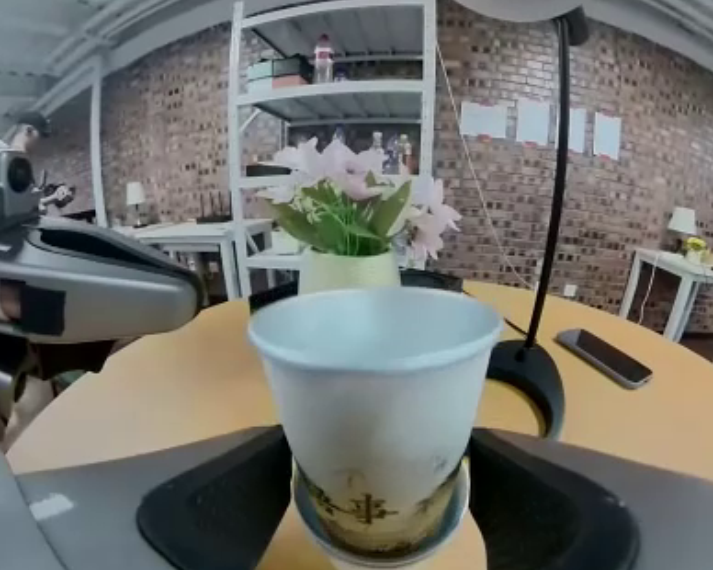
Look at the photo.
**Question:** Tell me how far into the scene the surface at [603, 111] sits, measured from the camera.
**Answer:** 123.3 cm

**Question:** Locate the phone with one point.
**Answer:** [605, 361]

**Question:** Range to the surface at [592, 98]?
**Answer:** 123.0 cm

